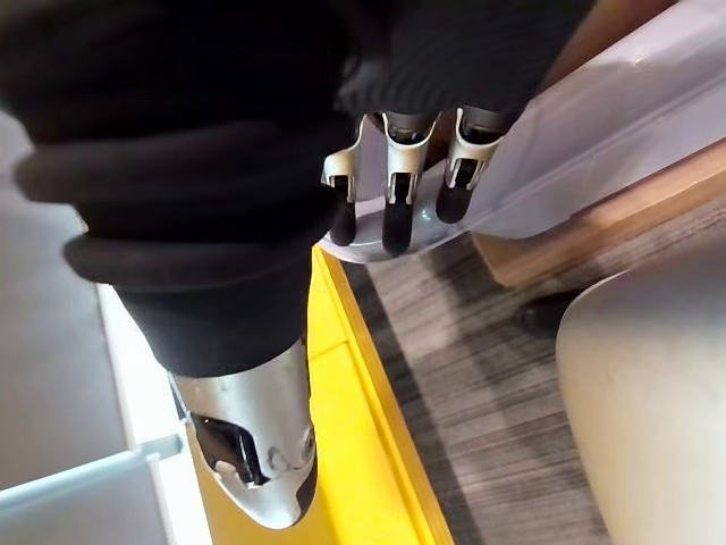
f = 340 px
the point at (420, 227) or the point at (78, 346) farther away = point at (78, 346)
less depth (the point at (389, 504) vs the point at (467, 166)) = point at (467, 166)
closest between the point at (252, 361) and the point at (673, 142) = point at (252, 361)
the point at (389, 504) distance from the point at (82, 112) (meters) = 0.535
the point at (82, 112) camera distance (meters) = 0.049
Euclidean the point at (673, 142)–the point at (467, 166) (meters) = 0.172
